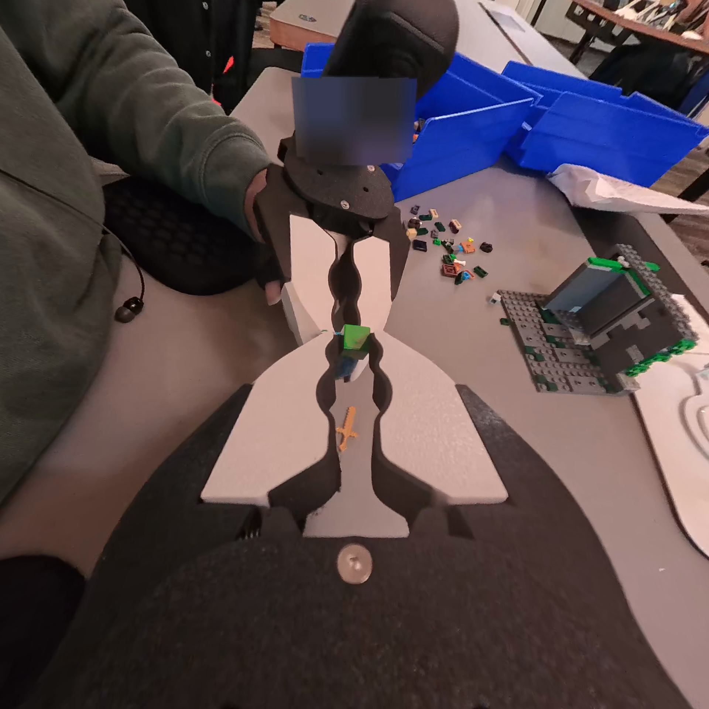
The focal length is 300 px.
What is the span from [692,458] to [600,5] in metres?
3.796

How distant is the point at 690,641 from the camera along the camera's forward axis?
0.622 feet

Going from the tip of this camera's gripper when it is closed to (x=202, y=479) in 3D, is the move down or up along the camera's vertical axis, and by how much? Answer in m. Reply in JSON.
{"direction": "down", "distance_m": 0.036}

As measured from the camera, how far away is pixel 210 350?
0.239 meters

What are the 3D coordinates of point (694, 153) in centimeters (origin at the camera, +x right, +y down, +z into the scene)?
(391.4, -231.3, 342.1)

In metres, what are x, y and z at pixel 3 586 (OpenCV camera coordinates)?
(-0.162, 0.107, 0.138)

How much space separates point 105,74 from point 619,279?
487 millimetres

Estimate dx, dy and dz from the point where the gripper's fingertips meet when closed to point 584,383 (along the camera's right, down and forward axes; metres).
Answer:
(0.217, 0.036, 0.138)

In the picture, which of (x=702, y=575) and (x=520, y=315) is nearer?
(x=702, y=575)

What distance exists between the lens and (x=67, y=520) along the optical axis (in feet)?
0.548

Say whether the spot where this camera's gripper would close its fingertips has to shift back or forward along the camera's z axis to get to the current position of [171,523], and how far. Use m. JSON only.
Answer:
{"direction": "back", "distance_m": 0.086}

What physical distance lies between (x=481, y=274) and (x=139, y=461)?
36.5 centimetres

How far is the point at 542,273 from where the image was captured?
379mm

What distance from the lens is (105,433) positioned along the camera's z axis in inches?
7.62

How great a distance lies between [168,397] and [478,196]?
488mm

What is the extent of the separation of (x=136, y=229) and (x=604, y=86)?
85.3 centimetres

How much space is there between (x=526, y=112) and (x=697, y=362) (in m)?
0.409

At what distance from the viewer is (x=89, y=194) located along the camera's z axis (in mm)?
216

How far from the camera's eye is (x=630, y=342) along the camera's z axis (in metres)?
0.274

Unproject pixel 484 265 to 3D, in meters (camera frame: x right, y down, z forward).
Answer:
(0.160, -0.110, 0.366)

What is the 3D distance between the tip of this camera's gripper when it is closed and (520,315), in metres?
0.253

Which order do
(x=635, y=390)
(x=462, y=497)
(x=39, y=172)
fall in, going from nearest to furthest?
(x=462, y=497), (x=39, y=172), (x=635, y=390)

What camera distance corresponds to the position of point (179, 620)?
1.70 inches

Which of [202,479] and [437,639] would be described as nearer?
[437,639]

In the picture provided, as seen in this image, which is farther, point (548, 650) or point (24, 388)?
point (24, 388)

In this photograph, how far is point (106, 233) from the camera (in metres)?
0.262

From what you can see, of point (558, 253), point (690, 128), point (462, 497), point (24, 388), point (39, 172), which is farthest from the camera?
point (690, 128)
